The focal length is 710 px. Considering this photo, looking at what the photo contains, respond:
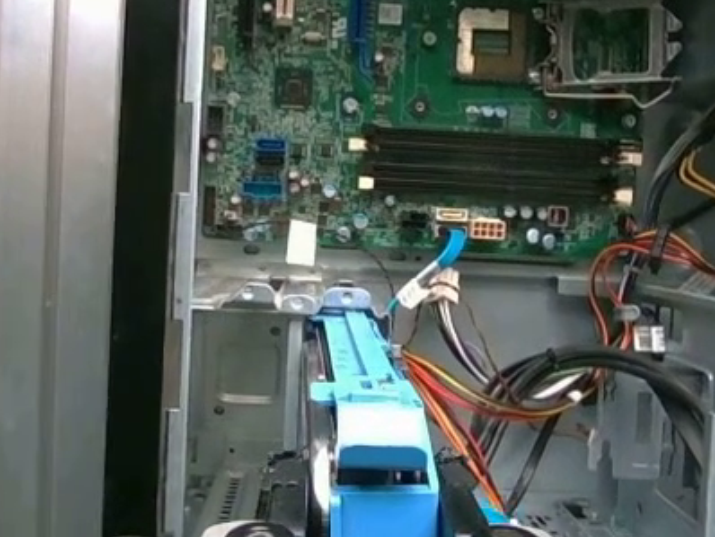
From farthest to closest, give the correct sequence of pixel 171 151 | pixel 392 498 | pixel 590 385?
pixel 590 385
pixel 171 151
pixel 392 498

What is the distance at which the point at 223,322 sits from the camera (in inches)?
16.57

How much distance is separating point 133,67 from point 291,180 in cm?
16.6

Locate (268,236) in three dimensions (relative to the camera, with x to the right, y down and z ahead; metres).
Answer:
(-0.051, -0.019, 0.404)

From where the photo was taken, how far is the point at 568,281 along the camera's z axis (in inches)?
16.58

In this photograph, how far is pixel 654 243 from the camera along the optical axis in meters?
0.380

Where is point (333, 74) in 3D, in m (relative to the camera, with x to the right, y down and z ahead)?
(-0.014, -0.111, 0.401)

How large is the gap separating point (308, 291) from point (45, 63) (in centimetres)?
24.1

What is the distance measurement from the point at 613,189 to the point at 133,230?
271 mm

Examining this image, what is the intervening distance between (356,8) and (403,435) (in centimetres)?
30.8

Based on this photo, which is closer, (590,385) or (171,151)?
(171,151)

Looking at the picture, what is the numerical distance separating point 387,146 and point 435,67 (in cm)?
5.4

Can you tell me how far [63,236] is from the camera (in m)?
0.413

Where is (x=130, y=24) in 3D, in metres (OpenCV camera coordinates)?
(-0.078, -0.084, 0.237)

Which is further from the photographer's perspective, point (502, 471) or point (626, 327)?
point (502, 471)

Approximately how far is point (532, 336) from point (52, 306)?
0.940ft

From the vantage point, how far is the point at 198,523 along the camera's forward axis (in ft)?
1.133

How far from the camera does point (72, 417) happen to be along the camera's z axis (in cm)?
42.0

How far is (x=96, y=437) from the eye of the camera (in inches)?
16.62

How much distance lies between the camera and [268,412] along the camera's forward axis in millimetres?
426

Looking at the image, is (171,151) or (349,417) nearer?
(349,417)

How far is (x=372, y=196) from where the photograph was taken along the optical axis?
0.405m

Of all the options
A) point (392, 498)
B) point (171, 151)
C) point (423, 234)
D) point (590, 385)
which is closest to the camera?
point (392, 498)
